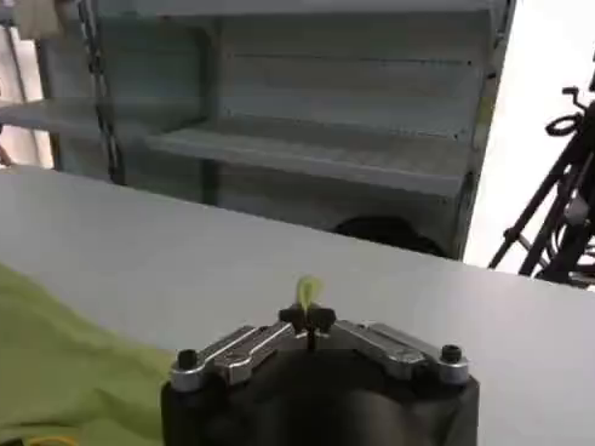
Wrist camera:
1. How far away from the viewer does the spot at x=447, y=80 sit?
111 cm
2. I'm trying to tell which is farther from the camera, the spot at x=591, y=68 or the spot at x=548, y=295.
the spot at x=591, y=68
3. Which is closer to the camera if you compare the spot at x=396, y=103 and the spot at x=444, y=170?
the spot at x=444, y=170
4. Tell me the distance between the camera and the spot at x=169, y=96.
128 cm
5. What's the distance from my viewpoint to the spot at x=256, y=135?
121 cm
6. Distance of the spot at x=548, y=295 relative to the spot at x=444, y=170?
57 cm
